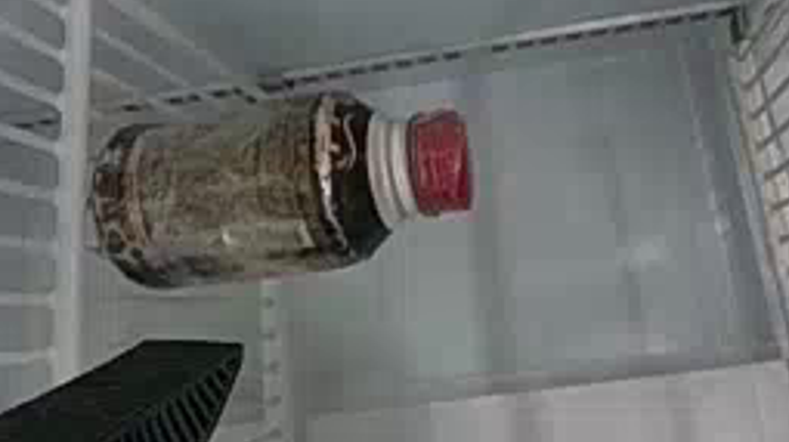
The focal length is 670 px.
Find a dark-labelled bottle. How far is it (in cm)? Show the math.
Pixel: (273, 193)
Endpoints: (95, 215), (469, 161)
Size in pixels = sqrt((469 - 95)^2 + (215 - 161)^2) = 378 px
Actual size ≈ 12.8 cm
Distance = focal length * actual size / size in pixels = 670 * 12.8 / 378 = 22.7 cm
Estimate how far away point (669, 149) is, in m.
0.39
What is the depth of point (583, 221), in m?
0.39
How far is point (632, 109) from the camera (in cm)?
39.7
